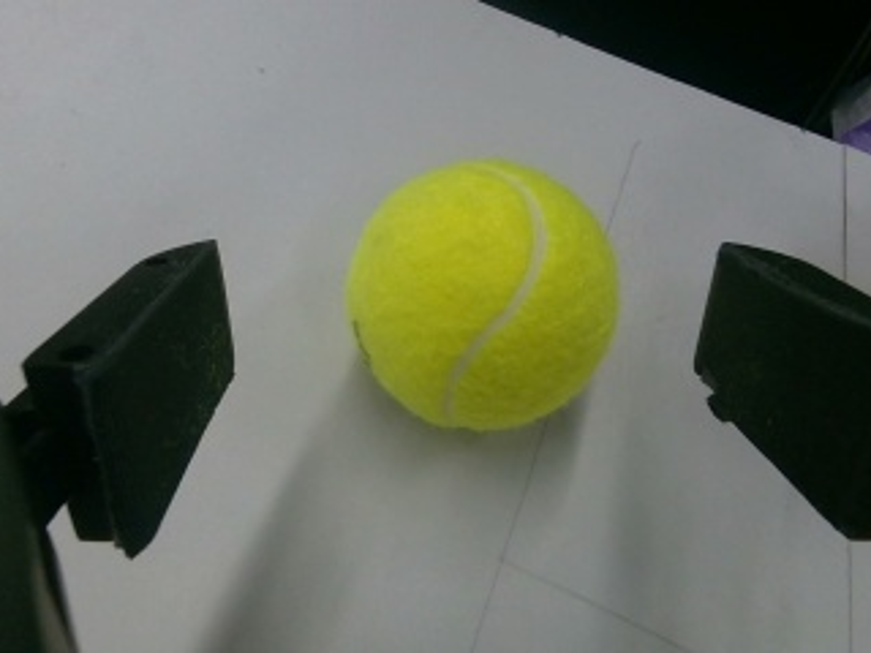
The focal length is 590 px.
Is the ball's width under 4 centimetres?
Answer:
nope
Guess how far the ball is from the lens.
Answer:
11.7 centimetres
